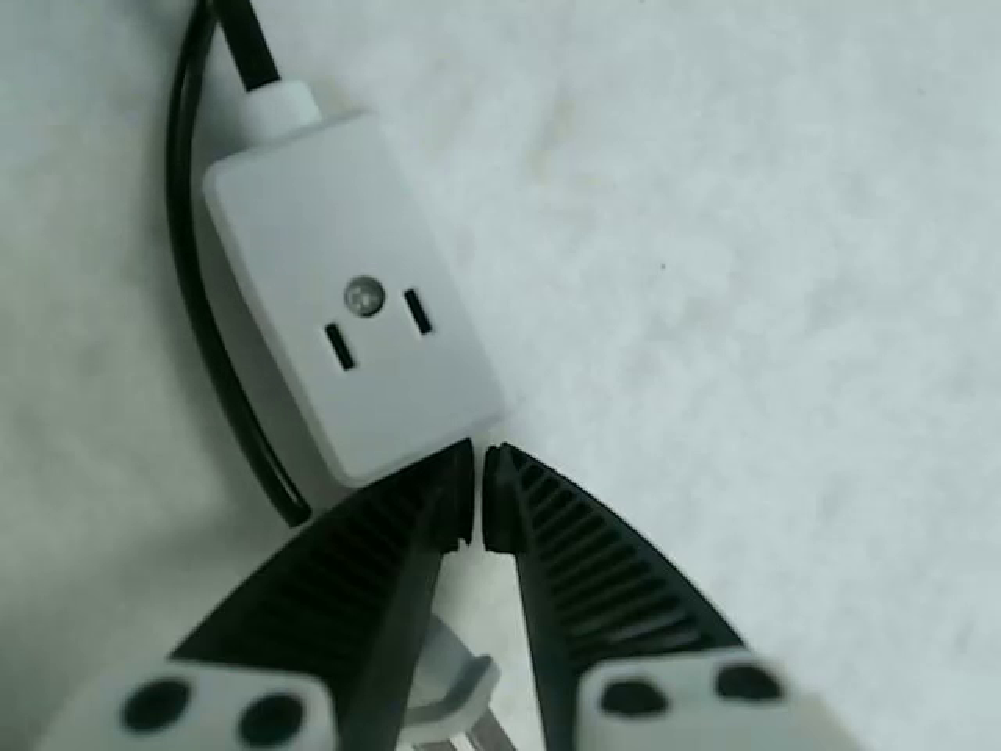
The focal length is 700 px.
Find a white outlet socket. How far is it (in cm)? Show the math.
Pixel: (352, 298)
Opposite edges: (279, 140), (428, 454)
Size in the image = √((428 - 279)² + (454 - 140)²) = 348 px
Real size ≈ 5.2 cm
Distance = focal length · real size / size in the image = 700 · 5.2 / 348 = 10.5 cm
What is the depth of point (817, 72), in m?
0.138
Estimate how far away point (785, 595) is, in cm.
13.8
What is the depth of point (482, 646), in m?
0.127
